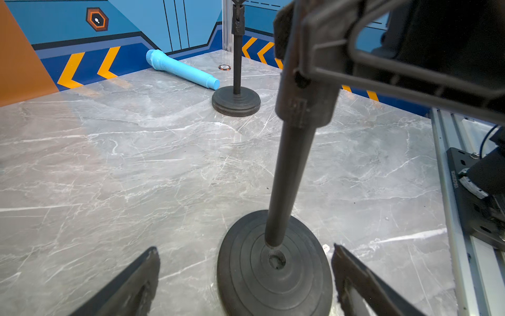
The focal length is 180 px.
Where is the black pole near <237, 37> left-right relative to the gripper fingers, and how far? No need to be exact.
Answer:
Left by 2 cm
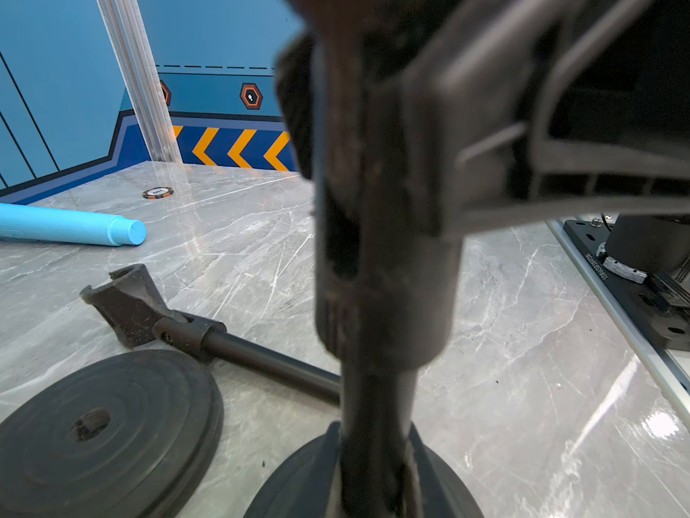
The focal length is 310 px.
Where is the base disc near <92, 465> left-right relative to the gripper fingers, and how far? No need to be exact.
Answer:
Left by 13 cm
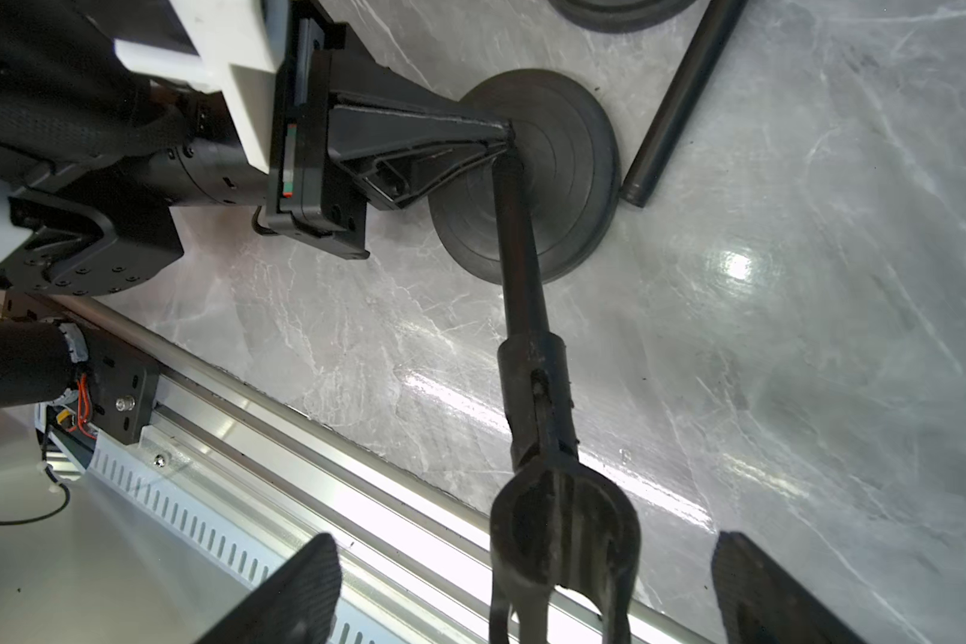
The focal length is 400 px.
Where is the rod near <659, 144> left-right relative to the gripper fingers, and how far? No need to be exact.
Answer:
Right by 6 cm
